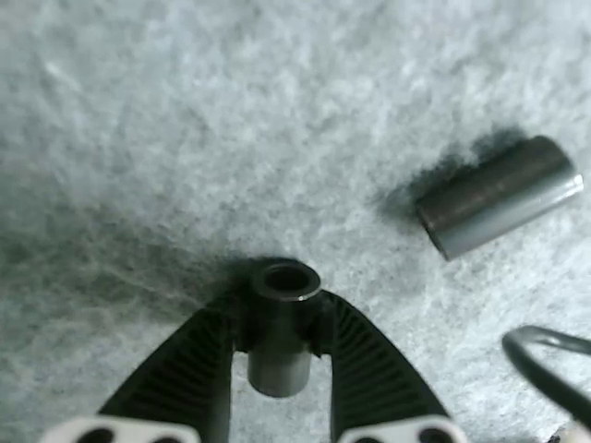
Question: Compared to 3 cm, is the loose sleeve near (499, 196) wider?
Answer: no

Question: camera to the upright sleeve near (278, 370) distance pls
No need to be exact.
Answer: 11 cm

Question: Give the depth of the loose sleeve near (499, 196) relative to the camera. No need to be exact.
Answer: 9 cm

